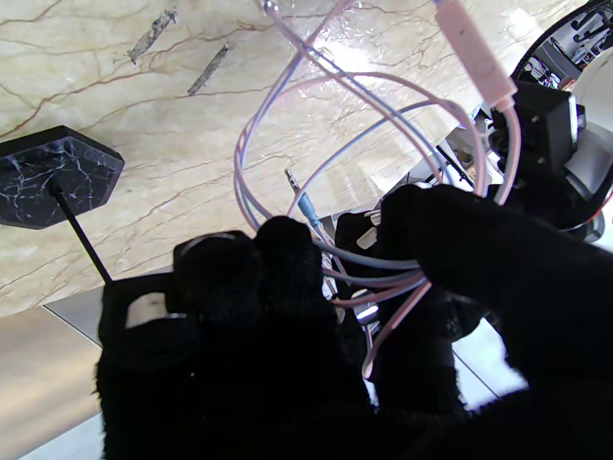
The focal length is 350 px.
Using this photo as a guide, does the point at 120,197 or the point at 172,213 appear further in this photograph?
the point at 172,213

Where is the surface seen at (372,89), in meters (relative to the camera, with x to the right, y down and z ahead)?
(0.087, -0.184, 0.456)

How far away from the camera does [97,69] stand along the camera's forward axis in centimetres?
21.6

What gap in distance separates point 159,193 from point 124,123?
0.108 m

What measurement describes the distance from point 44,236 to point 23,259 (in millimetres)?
32

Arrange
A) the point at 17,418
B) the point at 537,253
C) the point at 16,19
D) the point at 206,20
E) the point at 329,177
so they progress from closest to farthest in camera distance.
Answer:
1. the point at 537,253
2. the point at 16,19
3. the point at 206,20
4. the point at 17,418
5. the point at 329,177

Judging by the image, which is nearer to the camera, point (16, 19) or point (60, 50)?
point (16, 19)

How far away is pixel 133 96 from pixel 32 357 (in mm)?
353

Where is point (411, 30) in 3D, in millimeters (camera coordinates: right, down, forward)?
(121, -228, 394)

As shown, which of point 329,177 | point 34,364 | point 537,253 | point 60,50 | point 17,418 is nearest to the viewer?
point 537,253

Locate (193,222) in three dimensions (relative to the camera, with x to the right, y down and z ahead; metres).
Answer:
(-0.145, -0.010, 0.456)

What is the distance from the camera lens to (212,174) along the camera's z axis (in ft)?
1.285

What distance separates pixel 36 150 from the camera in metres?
0.223

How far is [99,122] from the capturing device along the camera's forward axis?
250 millimetres

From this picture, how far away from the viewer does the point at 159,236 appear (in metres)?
0.434

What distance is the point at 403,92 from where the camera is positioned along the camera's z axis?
0.525 metres

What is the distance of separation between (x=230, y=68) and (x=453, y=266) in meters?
0.266

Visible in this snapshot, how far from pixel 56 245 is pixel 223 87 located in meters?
0.214

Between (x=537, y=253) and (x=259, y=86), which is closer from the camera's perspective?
(x=537, y=253)

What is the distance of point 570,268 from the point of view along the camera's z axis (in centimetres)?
5.5

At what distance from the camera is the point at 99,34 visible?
7.89 inches

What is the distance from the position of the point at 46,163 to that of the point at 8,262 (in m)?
0.141

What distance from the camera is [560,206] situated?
0.647 ft
